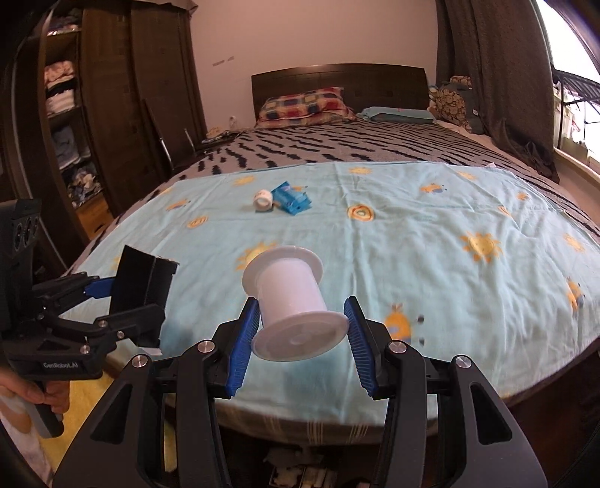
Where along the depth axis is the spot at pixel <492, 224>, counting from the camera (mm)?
~255 mm
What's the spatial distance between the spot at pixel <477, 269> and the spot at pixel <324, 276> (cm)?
~17.5 cm
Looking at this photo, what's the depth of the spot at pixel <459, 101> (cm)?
~107.7 cm
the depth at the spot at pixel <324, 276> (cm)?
~24.2 cm
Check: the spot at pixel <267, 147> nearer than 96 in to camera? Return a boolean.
True
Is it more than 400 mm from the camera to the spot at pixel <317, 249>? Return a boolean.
False
